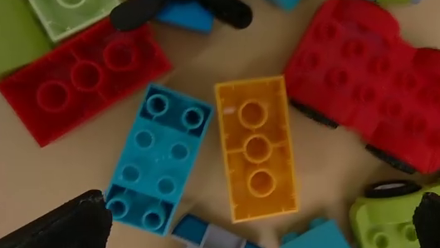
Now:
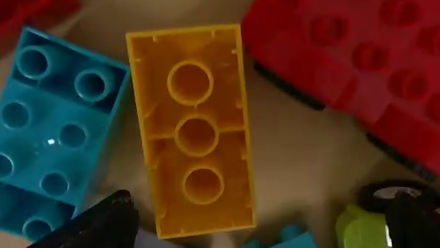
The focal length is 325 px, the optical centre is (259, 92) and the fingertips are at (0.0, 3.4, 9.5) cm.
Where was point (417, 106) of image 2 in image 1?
[397, 122]
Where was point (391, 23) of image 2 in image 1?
[375, 72]
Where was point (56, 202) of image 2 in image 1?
[160, 201]
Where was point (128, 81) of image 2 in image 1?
[212, 115]
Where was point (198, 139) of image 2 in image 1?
[257, 152]
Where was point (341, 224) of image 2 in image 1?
[354, 210]
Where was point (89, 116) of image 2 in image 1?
[187, 139]
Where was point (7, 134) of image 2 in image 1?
[138, 152]
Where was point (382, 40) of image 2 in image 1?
[370, 82]
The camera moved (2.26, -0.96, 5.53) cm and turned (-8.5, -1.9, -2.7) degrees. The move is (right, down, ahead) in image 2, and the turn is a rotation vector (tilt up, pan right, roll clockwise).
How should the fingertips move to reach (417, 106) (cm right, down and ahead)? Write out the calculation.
Match in image 1: (397, 122)
Lens distortion: small
Without the rotation = (397, 122) rotated by (8.5, 1.9, 2.7) degrees = (409, 81)
Disparity in y = 81 - 106 = -25 px
Pixels from centre = 81 - 92 = -11 px
Depth = (focal length × move down - pixels from centre × move ahead) / disparity = (325 × (-0.96) - (-11) × 5.53) / (-25) = (-312 - (-60.83)) / (-25) = -251.17 / (-25) = 10.0 cm
Right of the camera = (x - centre x) × depth / focal length = (417 - 259) × 10.0 / 325 = 4.9 cm
Down from the camera = (y - centre y) × depth / focal length = (106 - 92) × 10.0 / 325 = 0.4 cm
From the fingertips = (right, down, depth) - fingertips = (4.9, 0.4, 10.0) - (0.0, 3.4, 9.5) = (4.9, -3.0, 0.5) cm
Would the fingertips close on that exact spot? no
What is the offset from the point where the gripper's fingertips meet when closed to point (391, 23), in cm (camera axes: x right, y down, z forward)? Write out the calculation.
Match in image 1: (375, 72)
Lens distortion: small
Without the rotation = (375, 72) rotated by (8.5, 1.9, 2.7) degrees = (392, 28)
Disparity in y = 28 - 23 = 5 px, too small to triangulate
Estimated depth ≈ 9.7 cm
Right of the camera = (x - centre x) × depth / focal length = (391 - 259) × 9.7 / 325 = 3.9 cm
Down from the camera = (y - centre y) × depth / focal length = (23 - 92) × 9.7 / 325 = -2.1 cm
From the fingertips = (right, down, depth) - fingertips = (3.9, -2.1, 9.7) - (0.0, 3.4, 9.5) = (3.9, -5.5, 0.2) cm
Would the fingertips close on that exact spot? no
